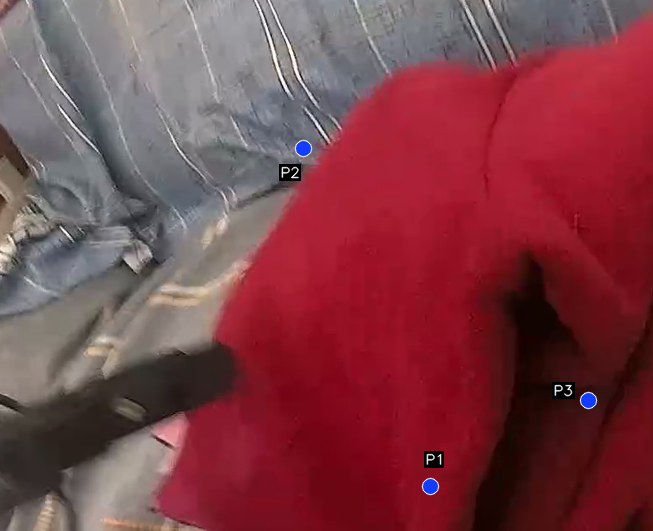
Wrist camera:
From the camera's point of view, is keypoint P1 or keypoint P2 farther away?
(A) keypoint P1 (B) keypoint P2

B

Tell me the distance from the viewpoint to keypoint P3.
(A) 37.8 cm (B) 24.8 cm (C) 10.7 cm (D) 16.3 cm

C

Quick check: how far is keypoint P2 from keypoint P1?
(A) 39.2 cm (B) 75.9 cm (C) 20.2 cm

A

